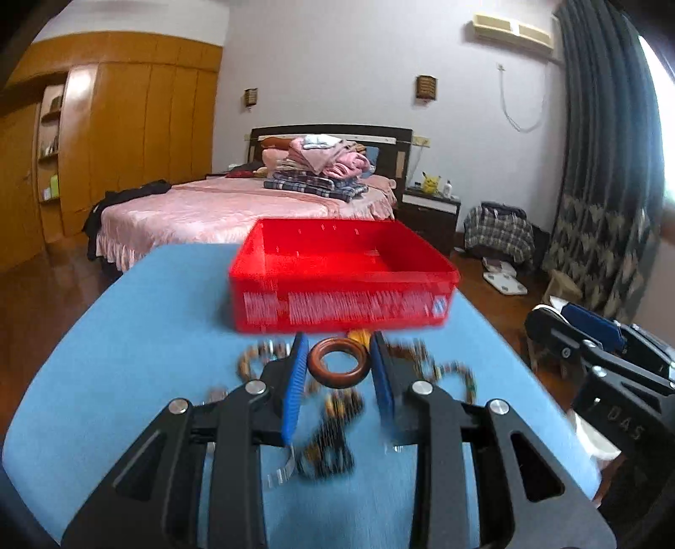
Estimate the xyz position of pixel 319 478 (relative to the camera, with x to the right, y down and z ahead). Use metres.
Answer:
(-0.012, 0.128, 0.128)

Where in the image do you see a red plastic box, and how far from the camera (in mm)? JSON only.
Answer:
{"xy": [344, 275], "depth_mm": 241}

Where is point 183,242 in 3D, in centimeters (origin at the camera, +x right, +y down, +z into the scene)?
(-47.7, -10.6, 69.1)

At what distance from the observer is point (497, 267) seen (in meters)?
1.808

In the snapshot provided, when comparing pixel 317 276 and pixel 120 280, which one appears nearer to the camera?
pixel 317 276

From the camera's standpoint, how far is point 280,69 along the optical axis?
7.530ft

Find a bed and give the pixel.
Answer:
(236, 207)

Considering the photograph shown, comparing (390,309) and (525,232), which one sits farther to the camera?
(525,232)

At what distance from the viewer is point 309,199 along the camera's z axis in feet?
4.230

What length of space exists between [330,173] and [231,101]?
2.684 meters

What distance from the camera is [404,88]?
1924 mm

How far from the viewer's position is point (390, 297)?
0.838 feet

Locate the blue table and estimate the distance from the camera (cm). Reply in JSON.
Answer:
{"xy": [148, 321], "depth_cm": 24.5}

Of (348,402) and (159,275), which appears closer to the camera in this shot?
(348,402)

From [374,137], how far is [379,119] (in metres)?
0.198

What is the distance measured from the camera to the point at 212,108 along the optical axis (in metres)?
2.825

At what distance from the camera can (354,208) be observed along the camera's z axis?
149.5 centimetres

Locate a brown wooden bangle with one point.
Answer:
[338,366]

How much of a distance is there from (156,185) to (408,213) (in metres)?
1.945

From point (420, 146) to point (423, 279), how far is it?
2311 mm

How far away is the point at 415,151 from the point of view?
2145mm
